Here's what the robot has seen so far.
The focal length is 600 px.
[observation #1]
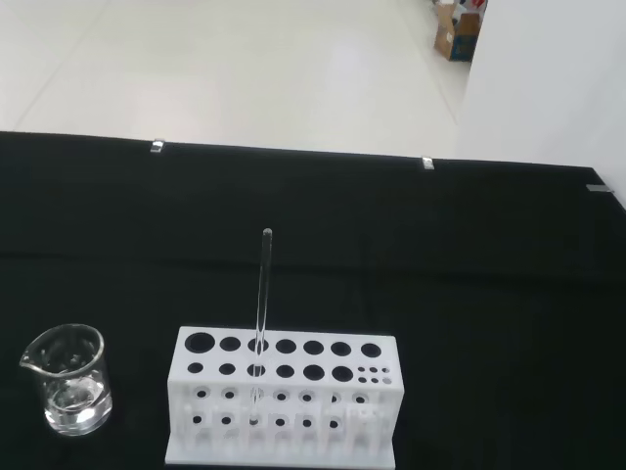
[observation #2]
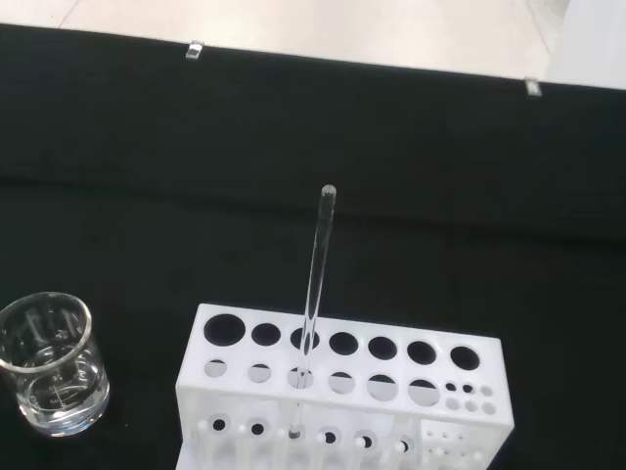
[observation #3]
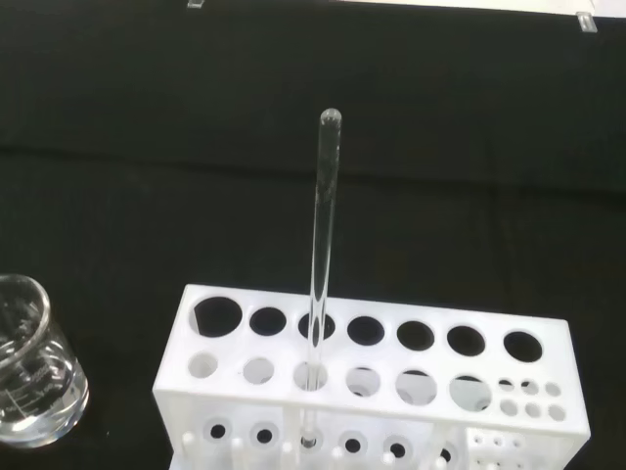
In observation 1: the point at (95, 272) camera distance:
80.0 cm
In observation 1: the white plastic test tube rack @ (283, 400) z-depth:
59.8 cm
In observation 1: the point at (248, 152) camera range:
108.9 cm
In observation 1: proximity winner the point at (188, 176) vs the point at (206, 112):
The point at (188, 176)
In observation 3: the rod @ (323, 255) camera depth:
26.4 cm
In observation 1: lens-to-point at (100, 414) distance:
61.4 cm
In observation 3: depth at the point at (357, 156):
57.9 cm
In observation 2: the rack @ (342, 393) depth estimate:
41.4 cm
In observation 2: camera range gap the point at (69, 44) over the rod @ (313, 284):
50.2 cm
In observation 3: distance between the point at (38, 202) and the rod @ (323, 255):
36.2 cm
